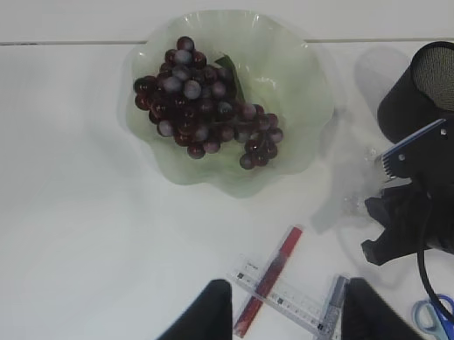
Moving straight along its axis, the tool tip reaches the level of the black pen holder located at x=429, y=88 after 16 inches.
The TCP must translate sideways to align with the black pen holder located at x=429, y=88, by 6 inches right.
